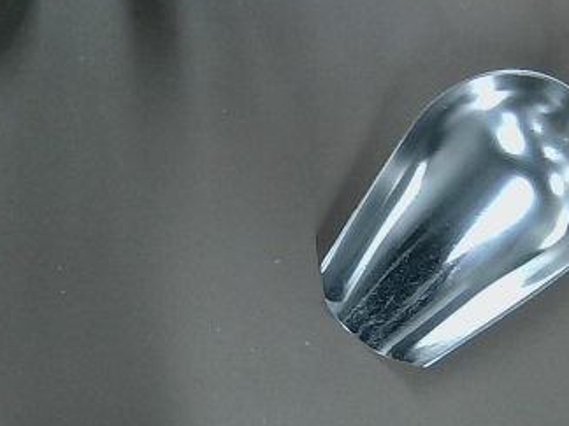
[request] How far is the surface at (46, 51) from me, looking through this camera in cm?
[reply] 39.8
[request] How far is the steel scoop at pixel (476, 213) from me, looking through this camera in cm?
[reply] 37.4
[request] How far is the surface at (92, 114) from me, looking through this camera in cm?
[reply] 39.7
